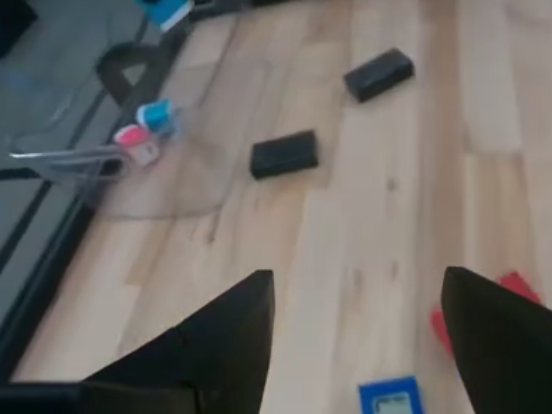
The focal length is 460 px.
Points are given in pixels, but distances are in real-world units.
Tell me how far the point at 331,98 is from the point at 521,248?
0.797 feet

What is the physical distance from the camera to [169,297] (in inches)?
15.24

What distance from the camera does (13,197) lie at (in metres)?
2.281

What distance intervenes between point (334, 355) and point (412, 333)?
0.177ft

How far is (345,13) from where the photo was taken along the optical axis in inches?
21.63

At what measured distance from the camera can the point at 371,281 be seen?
1.071ft

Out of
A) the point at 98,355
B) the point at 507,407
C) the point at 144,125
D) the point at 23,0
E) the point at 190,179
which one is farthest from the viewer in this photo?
the point at 23,0

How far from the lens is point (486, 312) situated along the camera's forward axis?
0.080 m

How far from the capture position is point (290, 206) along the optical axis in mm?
397

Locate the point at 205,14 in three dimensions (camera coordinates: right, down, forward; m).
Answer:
(-0.098, -0.272, 0.662)

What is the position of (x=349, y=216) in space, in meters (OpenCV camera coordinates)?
(0.060, 0.008, 0.368)

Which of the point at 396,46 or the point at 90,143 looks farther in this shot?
the point at 90,143

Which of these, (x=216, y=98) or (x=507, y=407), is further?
(x=216, y=98)

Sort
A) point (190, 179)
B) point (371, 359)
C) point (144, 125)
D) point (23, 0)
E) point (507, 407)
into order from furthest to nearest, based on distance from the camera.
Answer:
point (23, 0) → point (144, 125) → point (190, 179) → point (371, 359) → point (507, 407)

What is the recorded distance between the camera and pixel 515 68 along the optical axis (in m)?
0.397

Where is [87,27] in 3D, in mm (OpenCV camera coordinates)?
(-1247, -1197, 3190)

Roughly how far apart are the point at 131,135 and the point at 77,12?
3472mm

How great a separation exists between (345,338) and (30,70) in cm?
335.7

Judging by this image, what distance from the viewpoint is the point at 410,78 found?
1.439 feet

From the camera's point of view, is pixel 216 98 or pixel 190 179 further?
pixel 216 98

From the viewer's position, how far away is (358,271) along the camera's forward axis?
0.335 meters

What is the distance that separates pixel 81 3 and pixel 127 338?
12.289 feet

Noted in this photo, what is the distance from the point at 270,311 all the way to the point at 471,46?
43.2cm
